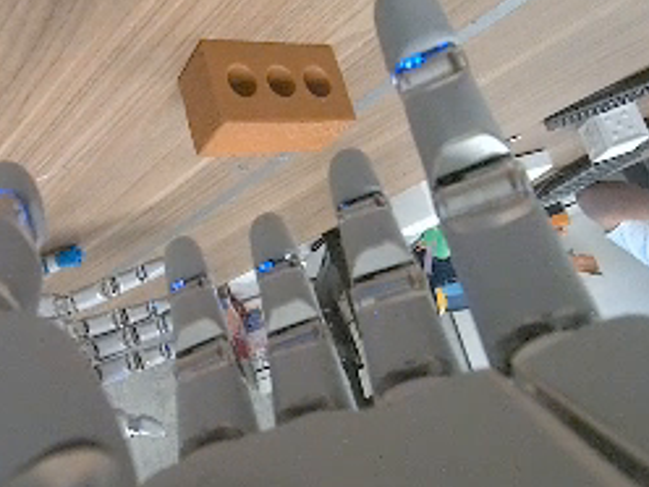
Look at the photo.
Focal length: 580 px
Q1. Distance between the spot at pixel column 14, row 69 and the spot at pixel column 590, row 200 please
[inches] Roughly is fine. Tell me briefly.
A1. Approximately 62 inches.

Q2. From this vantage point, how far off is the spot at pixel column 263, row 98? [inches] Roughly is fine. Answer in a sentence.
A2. I'd estimate 14 inches.

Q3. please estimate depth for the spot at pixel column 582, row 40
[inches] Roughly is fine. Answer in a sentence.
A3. I'd say 22 inches.

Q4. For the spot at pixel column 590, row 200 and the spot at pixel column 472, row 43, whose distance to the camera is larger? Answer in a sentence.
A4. I'd go with the spot at pixel column 590, row 200.

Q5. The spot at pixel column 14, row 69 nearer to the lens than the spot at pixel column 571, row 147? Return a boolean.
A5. True

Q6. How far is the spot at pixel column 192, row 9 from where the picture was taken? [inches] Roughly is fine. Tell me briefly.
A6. Estimated at 13 inches.

